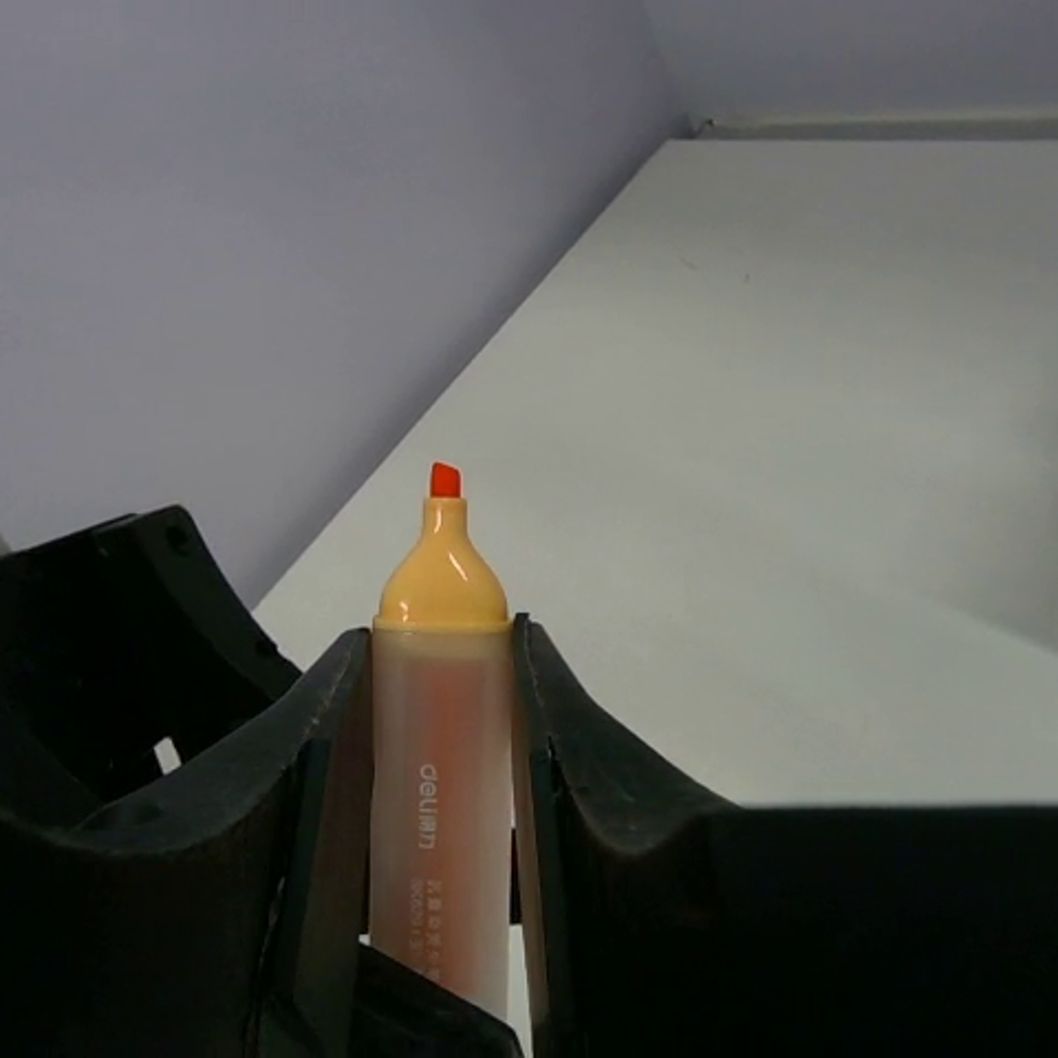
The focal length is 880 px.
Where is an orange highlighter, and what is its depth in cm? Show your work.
Location: (439, 832)
Edges: (440, 463), (440, 984)
Apparent size = 984 − 463 = 521 px
Physical size ≈ 8.5 cm
Depth = focal length × physical size ÷ apparent size = 880 × 8.5 ÷ 521 = 14.4 cm
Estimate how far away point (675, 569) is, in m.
0.47
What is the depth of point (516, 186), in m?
0.69
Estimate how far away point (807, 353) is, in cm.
51.0
